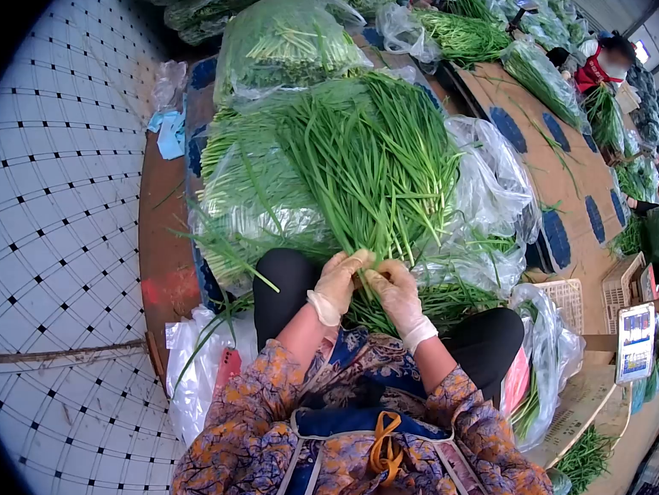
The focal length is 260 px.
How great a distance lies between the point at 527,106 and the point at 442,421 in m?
1.294

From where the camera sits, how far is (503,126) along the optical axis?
2.776ft

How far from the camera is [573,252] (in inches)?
26.75

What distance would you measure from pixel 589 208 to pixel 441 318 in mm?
959

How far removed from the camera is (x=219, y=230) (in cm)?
49.5

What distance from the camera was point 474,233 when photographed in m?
0.586

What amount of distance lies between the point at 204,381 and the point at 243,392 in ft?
1.140

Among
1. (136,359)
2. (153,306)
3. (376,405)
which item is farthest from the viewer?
(153,306)

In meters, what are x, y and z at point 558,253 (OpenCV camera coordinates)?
(0.916, 0.013, 0.760)

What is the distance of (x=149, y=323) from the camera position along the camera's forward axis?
30.61 inches

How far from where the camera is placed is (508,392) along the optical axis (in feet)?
1.591

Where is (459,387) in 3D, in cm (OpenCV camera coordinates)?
(18.2, 20.0, 30.2)

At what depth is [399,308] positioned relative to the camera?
358mm

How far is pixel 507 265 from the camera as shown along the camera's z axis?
23.17 inches

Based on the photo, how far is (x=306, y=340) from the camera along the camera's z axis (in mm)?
366

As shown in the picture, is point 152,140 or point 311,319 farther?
point 152,140

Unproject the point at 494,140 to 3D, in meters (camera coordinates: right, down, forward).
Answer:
(0.505, -0.346, 0.655)

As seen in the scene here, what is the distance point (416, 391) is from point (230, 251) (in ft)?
1.408

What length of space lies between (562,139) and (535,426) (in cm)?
125.2

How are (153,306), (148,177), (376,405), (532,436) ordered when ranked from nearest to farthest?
(376,405), (532,436), (153,306), (148,177)

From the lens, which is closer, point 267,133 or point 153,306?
point 267,133

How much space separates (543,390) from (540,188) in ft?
2.427

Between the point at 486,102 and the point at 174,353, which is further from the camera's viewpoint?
the point at 486,102
